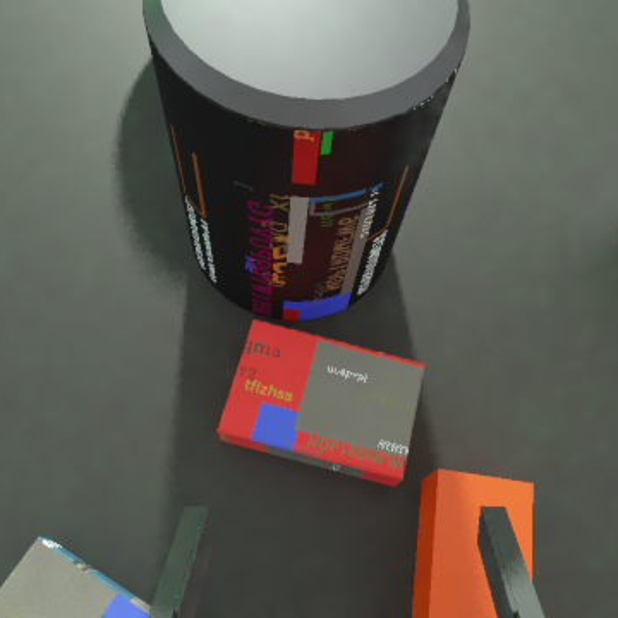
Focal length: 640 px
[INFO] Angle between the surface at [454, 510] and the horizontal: 0°
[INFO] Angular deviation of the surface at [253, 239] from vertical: 0°
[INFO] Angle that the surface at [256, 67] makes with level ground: 0°
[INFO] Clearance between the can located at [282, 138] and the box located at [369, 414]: 0.5 cm
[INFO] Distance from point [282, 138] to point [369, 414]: 9.9 cm
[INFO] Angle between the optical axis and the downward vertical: 24°
